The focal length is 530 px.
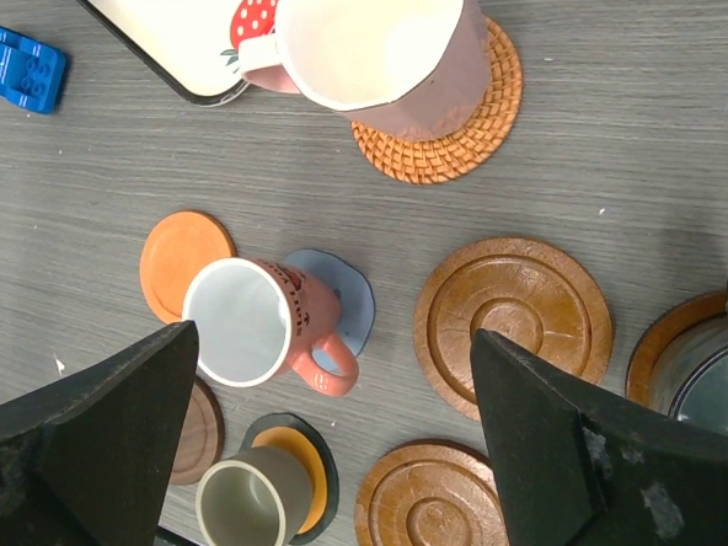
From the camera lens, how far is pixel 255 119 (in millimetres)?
377

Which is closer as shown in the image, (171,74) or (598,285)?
(598,285)

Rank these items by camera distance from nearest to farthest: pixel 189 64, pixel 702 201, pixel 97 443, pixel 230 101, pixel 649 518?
1. pixel 649 518
2. pixel 97 443
3. pixel 702 201
4. pixel 230 101
5. pixel 189 64

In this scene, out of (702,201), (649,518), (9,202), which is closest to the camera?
(649,518)

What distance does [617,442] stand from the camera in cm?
7.3

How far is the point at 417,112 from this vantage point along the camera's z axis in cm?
23.4

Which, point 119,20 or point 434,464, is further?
point 119,20

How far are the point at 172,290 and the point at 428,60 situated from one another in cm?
27.4

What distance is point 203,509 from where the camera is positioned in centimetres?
33.2

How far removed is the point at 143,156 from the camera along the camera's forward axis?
1.367 feet

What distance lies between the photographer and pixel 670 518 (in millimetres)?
62

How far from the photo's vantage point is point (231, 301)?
0.994 feet

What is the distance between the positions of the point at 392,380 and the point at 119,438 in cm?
25.4

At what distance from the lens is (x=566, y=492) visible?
89 mm

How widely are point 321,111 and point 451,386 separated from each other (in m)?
0.198

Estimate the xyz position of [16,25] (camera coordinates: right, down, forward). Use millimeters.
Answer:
(-320, -228, 473)

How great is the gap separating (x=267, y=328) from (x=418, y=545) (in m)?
0.165

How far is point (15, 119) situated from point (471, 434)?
18.89 inches

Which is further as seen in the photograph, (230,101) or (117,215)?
(117,215)

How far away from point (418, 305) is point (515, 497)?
213 mm

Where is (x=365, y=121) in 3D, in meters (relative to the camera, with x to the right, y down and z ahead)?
(0.000, -0.069, 0.241)

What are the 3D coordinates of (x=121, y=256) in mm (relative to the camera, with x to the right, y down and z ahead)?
(-200, -14, 428)

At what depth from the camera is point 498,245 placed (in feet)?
1.006
